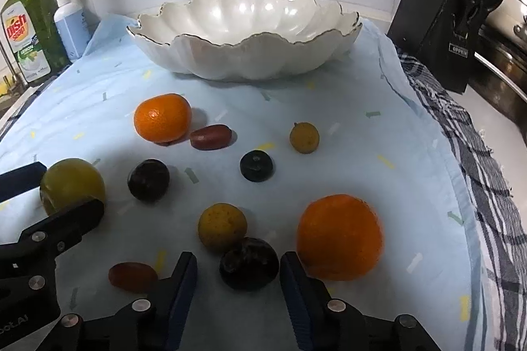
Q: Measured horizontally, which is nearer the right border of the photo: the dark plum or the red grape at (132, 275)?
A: The dark plum.
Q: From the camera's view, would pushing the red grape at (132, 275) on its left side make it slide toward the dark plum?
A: Yes.
